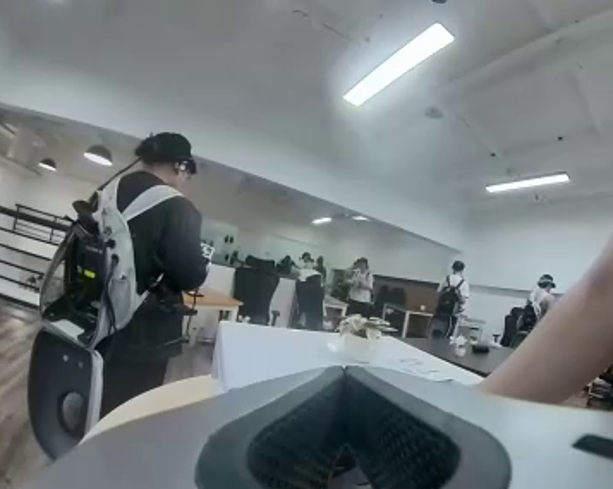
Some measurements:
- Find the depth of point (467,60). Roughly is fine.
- Approximately 2.1 meters.
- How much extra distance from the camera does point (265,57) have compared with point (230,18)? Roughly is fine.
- Approximately 0.5 meters.
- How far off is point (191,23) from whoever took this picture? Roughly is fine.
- Approximately 2.6 meters.
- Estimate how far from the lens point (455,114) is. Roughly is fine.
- Approximately 2.9 meters.
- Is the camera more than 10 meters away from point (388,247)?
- Nope.
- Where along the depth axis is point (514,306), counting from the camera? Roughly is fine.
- Approximately 4.0 meters.
